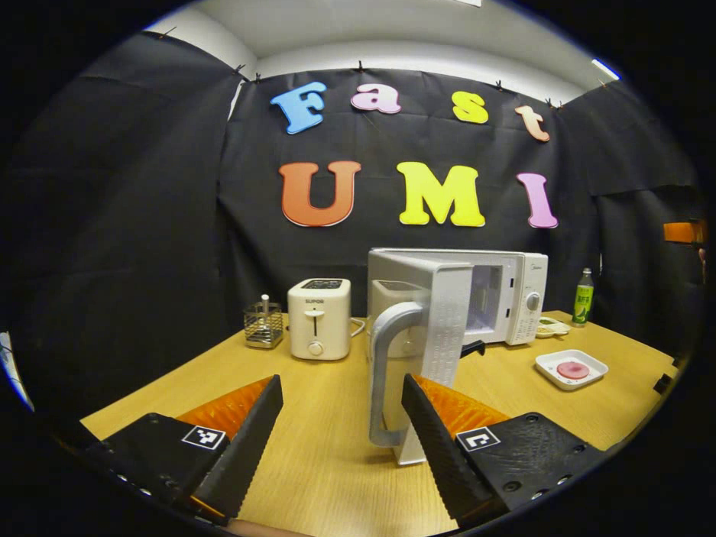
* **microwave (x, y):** (515, 290)
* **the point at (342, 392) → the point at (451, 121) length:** 113.6cm
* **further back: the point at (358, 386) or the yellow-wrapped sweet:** Can't see any yellow-wrapped sweet
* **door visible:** Yes
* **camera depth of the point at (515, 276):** 44.3cm
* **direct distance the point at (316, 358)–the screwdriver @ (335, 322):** Screwdriver not visible
